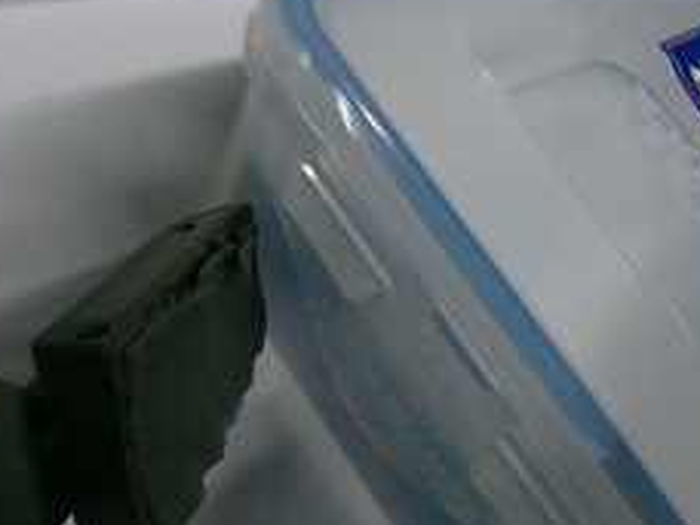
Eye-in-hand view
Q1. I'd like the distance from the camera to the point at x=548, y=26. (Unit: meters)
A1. I'd estimate 0.111 meters.

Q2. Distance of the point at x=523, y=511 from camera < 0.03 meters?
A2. No.

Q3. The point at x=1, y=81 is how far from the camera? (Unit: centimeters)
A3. The point at x=1, y=81 sits about 14.6 centimeters away.

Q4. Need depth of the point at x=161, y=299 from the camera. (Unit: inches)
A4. The point at x=161, y=299 sits about 3.0 inches away.

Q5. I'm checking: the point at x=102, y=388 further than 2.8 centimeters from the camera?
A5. Yes.

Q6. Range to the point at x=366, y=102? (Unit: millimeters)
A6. Looks like 86 millimeters.

